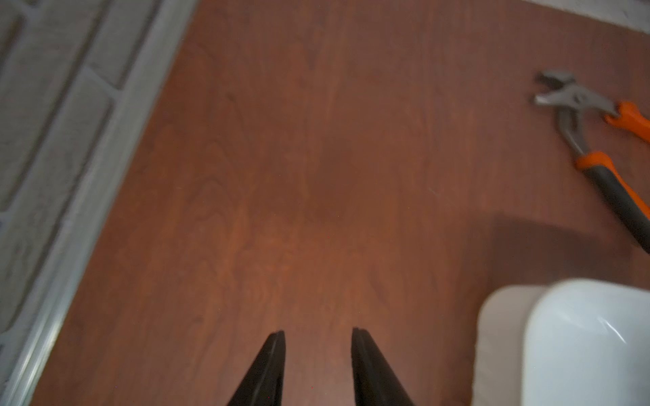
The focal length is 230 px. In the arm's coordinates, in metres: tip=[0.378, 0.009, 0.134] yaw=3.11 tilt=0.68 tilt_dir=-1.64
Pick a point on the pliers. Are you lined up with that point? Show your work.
Pliers: pixel (572, 97)
Going straight down, the gripper lands at: (318, 290)
Error right in the picture ≈ 0.280 m
Error up in the picture ≈ 0.189 m
Picture right, in the arm's axes = (cos(yaw), sin(yaw)) = (cos(3.11), sin(3.11)) = (-1.000, 0.032)
Picture up, in the arm's axes = (-sin(yaw), cos(yaw)) = (-0.032, -1.000)
Move = error right * picture right + error up * picture up = 0.280 * (-1.000, 0.032) + 0.189 * (-0.032, -1.000) = (-0.286, -0.180) m
Goal = tip + move = (0.378, 0.009) + (-0.286, -0.180) = (0.092, -0.171) m
Length of the move = sqrt((-0.286)^2 + (-0.180)^2) = 0.338 m
Lined up (within 0.02 m)? 0.338 >= 0.02, so no
